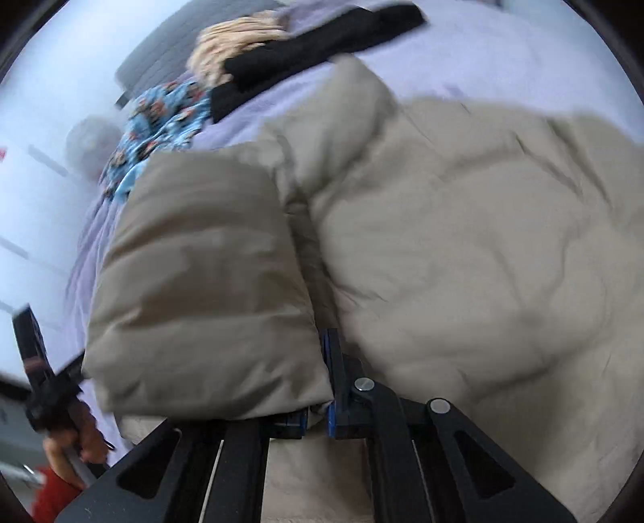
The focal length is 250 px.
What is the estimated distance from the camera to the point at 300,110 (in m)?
0.179

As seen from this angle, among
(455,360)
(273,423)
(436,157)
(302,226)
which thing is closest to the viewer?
(273,423)

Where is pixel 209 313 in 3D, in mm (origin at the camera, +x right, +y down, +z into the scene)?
(-32, 12, 69)

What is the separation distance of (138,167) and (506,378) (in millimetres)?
670

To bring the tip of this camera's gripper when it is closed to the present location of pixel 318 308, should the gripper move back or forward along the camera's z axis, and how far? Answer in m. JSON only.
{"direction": "forward", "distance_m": 0.022}

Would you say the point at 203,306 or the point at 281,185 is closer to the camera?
the point at 203,306

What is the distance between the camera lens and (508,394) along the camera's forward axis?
0.086 meters

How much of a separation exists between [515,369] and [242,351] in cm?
13.0

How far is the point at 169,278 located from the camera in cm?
6.5

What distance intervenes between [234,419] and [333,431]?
3.0 centimetres

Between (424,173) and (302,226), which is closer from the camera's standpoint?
(424,173)

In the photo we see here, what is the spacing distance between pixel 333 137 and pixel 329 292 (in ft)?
0.369

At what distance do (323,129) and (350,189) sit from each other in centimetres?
5.1

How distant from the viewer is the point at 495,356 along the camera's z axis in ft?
0.323

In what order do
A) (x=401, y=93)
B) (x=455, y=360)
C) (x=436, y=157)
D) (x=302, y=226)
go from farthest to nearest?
(x=401, y=93) → (x=302, y=226) → (x=436, y=157) → (x=455, y=360)

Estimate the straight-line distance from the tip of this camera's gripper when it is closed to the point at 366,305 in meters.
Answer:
0.040

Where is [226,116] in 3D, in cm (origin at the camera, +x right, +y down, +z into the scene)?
(-15.7, -27.5, 34.9)

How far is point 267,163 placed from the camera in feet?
0.607

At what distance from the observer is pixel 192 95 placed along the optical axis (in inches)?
19.72

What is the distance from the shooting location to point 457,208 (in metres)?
0.132

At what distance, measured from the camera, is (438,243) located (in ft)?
0.445

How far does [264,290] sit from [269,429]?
0.154 feet

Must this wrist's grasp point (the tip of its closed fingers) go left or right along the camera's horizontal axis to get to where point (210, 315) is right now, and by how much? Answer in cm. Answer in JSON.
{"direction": "left", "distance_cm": 3.3}

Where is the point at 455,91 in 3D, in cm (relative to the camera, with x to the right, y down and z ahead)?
(15.1, -19.6, 18.0)

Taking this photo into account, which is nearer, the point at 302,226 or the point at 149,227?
the point at 149,227

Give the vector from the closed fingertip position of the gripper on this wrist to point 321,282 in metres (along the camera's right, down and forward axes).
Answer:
(0.003, -0.030, 0.033)

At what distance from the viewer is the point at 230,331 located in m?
0.068
